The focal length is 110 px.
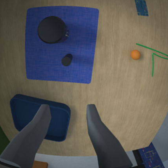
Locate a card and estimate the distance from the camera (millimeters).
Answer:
[141,6], 290 millimeters

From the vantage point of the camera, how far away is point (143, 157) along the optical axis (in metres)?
1.254

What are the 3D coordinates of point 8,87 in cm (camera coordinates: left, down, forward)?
(34.8, 1.4, 39.8)

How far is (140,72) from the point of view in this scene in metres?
0.399

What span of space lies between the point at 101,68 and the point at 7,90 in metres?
0.433

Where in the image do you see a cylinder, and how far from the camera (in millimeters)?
[67,59], 285 millimeters

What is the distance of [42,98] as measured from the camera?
427 mm

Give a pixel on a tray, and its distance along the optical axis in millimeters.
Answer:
[30,109], 445 millimeters

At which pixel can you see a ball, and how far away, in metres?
(135, 54), 0.334 metres

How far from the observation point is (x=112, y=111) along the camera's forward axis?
0.468 metres

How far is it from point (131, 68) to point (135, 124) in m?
0.335

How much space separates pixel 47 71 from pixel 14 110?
0.278 meters

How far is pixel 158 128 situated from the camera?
1.849 feet

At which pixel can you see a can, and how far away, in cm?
[53, 30], 22.8 cm

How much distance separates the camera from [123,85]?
16.52 inches

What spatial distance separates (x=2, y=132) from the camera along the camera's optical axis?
1.686 feet

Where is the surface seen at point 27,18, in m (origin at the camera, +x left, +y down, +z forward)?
(0.203, -0.242, 0.295)

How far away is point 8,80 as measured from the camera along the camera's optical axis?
38.6 centimetres
